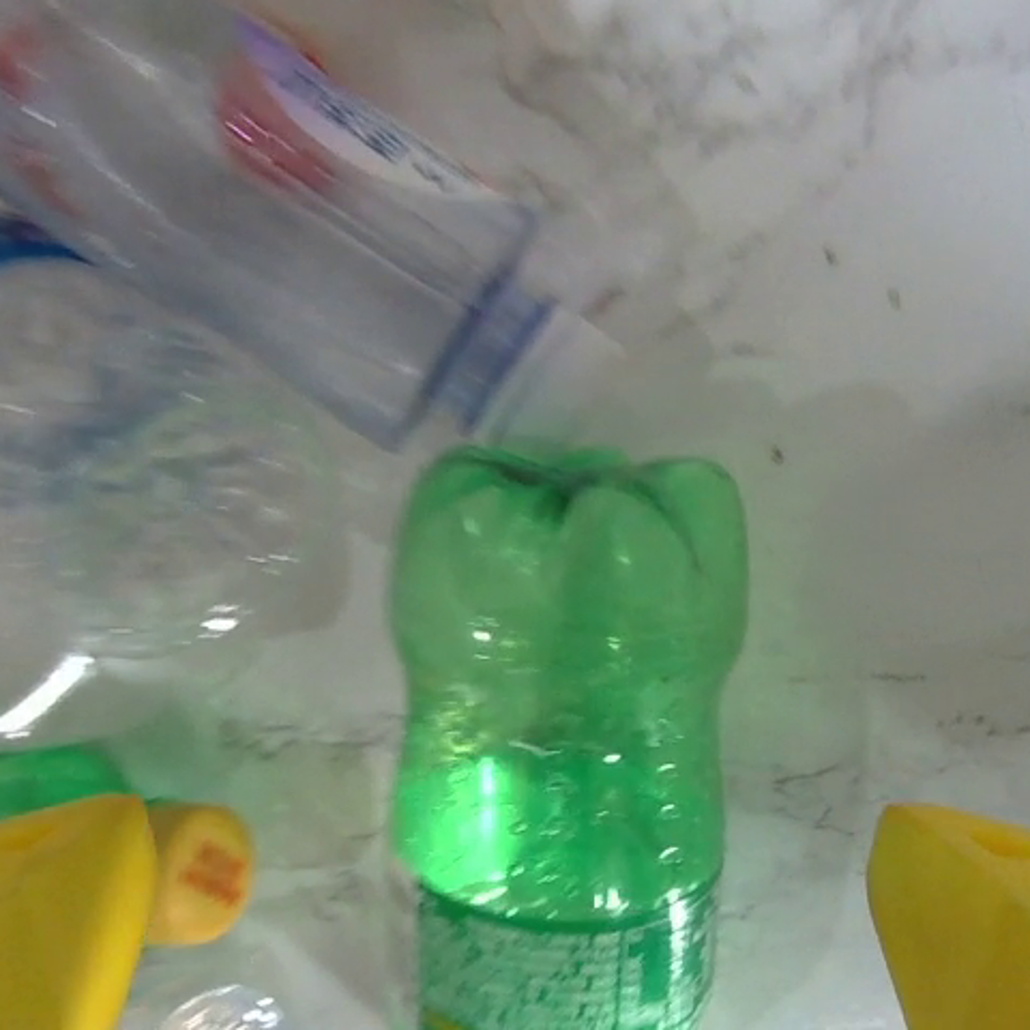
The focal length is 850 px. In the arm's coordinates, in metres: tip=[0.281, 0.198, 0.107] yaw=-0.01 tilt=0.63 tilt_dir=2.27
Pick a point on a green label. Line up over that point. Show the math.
Green label: pixel (492, 970)
Where the gripper would land: (621, 770)
Offset right in the image ≈ -0.019 m
Offset up in the image ≈ -0.031 m
Image right, in the arm's axes = (cos(yaw), sin(yaw)) = (cos(-0.01), sin(-0.01)) = (1.000, -0.010)
Image up, in the arm's axes = (-sin(yaw), cos(yaw)) = (0.010, 1.000)
Move = offset right · image right + offset up · image up = -0.019 · (1.000, -0.010) + (-0.031) · (0.010, 1.000) = (-0.019, -0.031) m
Target = tip + move = (0.281, 0.198) + (-0.019, -0.031) = (0.262, 0.167) m
Distance to move = √((-0.019)² + (-0.031)²) = 0.036 m
Lined up already (within 0.02 m)? 0.036 ≥ 0.02, so no
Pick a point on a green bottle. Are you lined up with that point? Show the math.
Green bottle: pixel (567, 606)
Where the gripper would land: (621, 770)
Offset right in the image ≈ -0.006 m
Offset up in the image ≈ 0.025 m
Image right, in the arm's axes = (cos(yaw), sin(yaw)) = (cos(-0.01), sin(-0.01)) = (1.000, -0.010)
Image up, in the arm's axes = (-sin(yaw), cos(yaw)) = (0.010, 1.000)
Move = offset right · image right + offset up · image up = -0.006 · (1.000, -0.010) + 0.025 · (0.010, 1.000) = (-0.006, 0.025) m
Target = tip + move = (0.281, 0.198) + (-0.006, 0.025) = (0.275, 0.223) m
Distance to move = √((-0.006)² + 0.025²) = 0.026 m
Lined up (within 0.02 m)? 0.026 ≥ 0.02, so no
